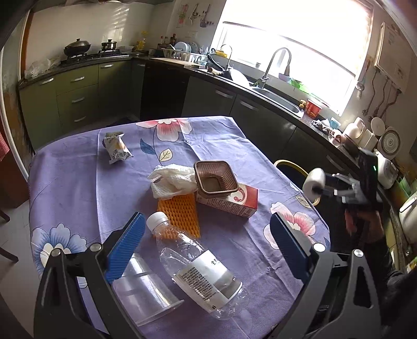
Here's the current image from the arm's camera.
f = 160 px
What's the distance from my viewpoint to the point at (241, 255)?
Roughly 24.1 centimetres.
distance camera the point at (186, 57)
Looks like 119.8 centimetres.
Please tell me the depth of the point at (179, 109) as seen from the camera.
It's 122.6 centimetres away.
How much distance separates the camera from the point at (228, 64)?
The depth is 119.4 centimetres.
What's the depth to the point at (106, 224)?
Close to 21.2 centimetres.
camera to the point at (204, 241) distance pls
Roughly 24.6 centimetres from the viewpoint.
